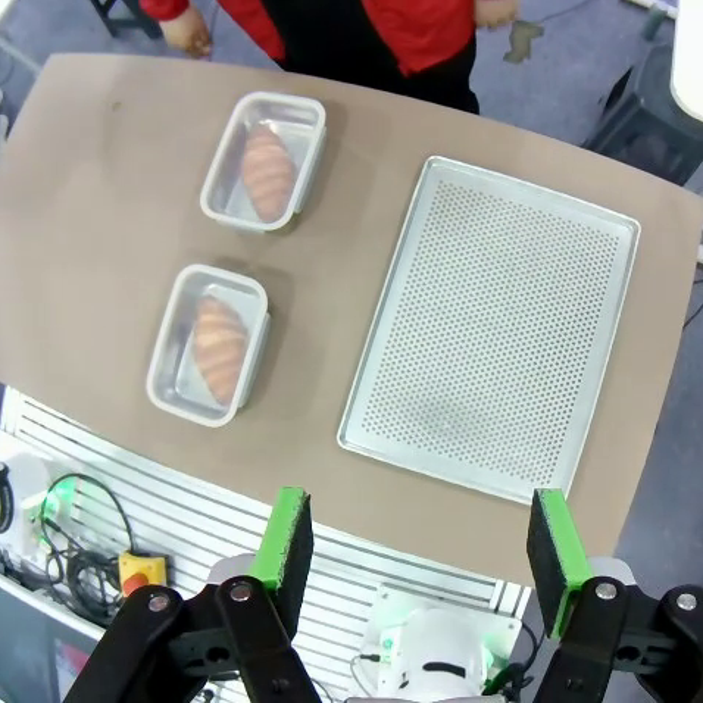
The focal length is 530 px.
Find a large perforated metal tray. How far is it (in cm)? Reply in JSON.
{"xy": [487, 350], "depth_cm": 68.3}
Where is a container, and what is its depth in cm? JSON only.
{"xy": [294, 118], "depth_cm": 68.7}
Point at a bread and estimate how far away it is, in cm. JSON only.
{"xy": [219, 346], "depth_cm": 64.5}
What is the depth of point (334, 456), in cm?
68.3
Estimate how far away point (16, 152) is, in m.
0.719
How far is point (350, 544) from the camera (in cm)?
81.3
